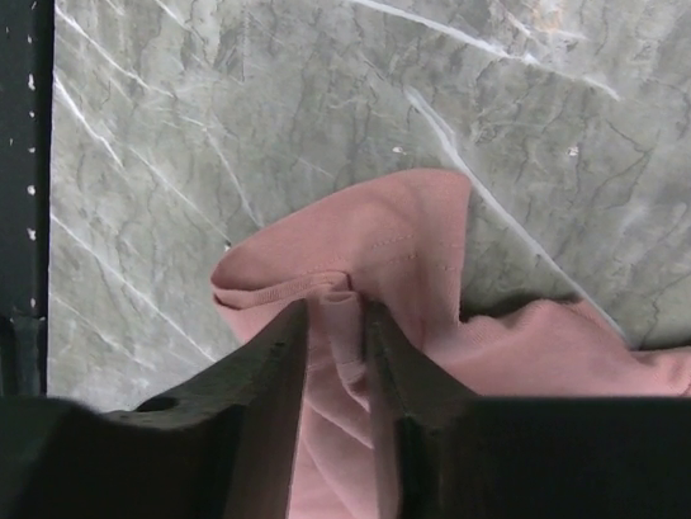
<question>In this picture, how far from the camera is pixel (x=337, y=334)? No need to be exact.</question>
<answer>roughly 15 centimeters</answer>
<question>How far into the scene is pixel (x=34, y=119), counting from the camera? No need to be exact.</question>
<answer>roughly 16 centimeters</answer>
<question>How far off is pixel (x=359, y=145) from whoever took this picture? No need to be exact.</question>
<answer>roughly 14 centimeters</answer>
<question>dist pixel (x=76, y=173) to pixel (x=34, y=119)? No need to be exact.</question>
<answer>roughly 2 centimeters</answer>
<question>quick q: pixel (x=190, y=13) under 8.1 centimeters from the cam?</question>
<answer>no</answer>
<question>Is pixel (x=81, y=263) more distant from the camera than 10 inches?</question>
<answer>no</answer>
